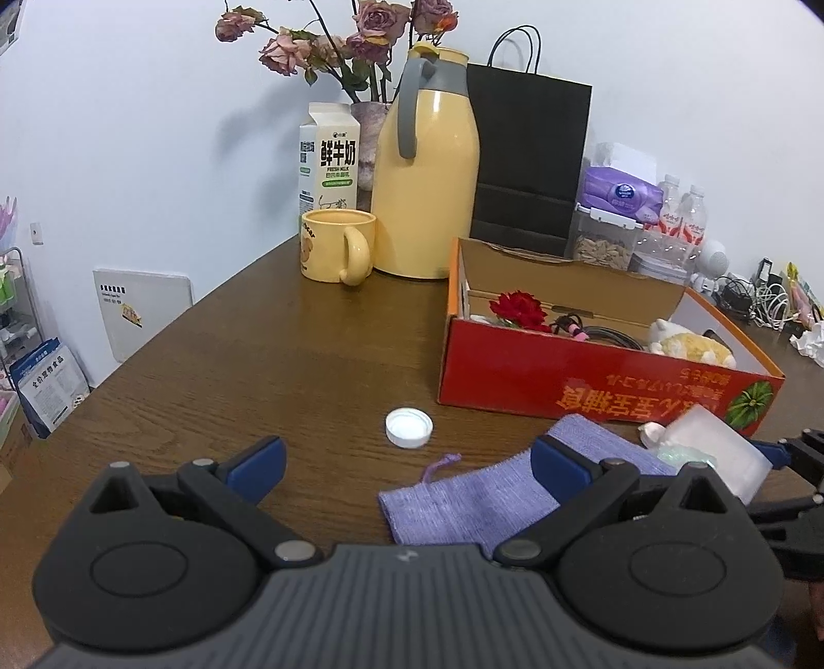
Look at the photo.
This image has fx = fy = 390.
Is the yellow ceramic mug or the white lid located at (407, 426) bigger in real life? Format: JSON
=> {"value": "yellow ceramic mug"}
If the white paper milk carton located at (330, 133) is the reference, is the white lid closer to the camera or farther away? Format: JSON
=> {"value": "closer"}
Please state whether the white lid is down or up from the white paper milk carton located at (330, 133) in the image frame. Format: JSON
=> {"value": "down"}
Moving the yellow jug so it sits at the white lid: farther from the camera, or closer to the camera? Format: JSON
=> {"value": "closer"}
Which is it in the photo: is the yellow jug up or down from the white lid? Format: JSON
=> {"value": "up"}
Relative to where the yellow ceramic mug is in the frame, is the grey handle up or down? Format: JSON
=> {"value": "up"}
